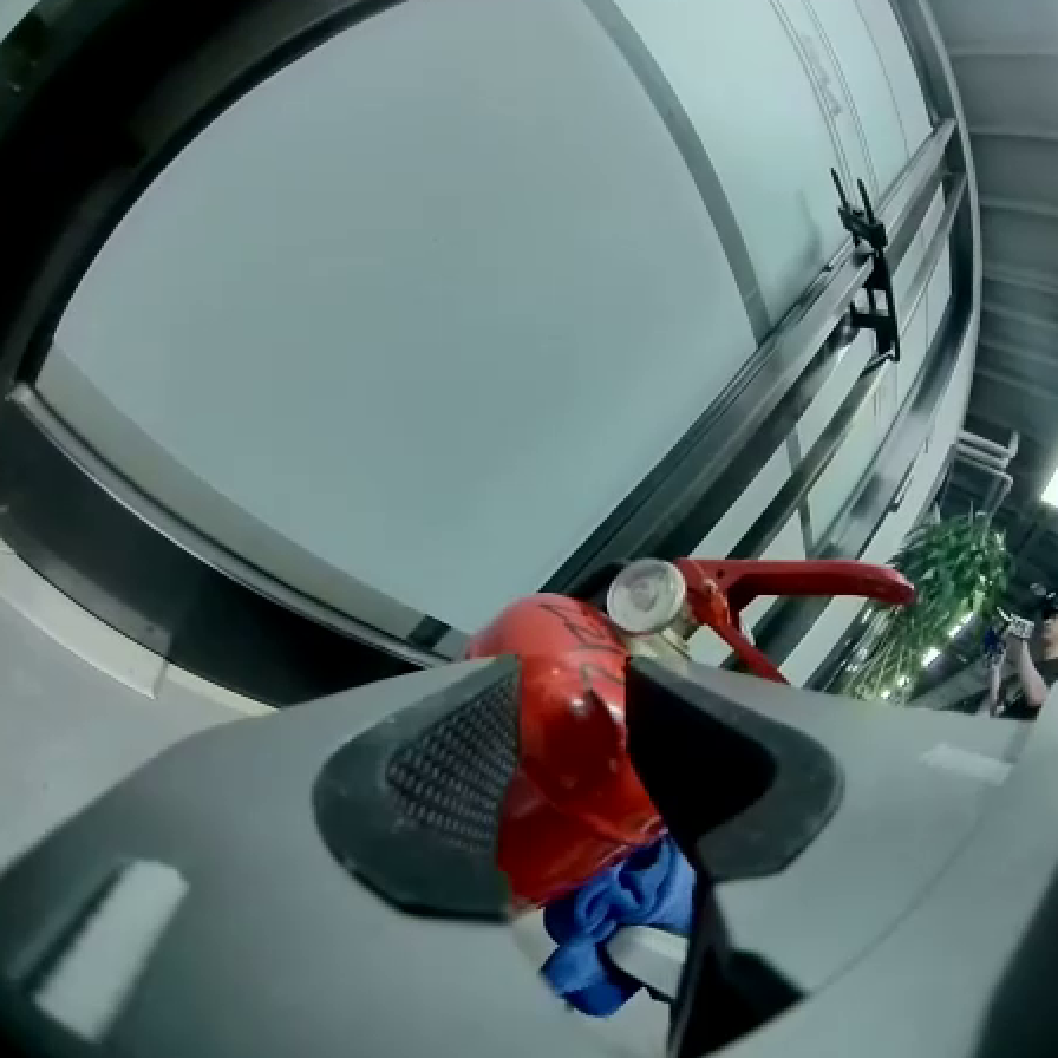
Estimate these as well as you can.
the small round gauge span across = 35 mm
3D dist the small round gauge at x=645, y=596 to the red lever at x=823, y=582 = 72 mm
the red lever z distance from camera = 120 mm
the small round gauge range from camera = 145 mm
